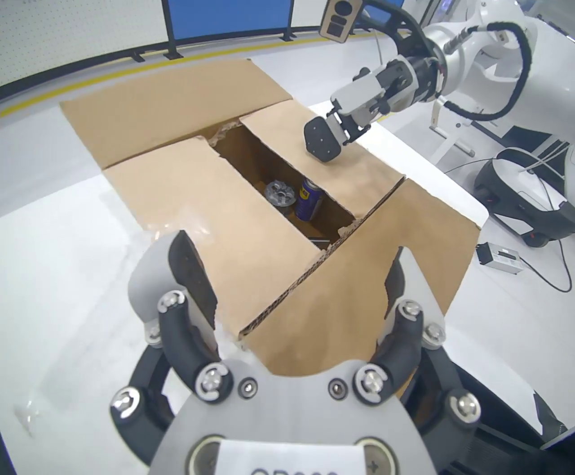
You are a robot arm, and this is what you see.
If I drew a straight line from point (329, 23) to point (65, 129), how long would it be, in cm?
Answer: Approx. 185.2 centimeters
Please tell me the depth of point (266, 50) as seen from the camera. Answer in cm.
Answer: Approx. 217.5 centimeters
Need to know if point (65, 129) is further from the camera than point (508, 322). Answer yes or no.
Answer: Yes
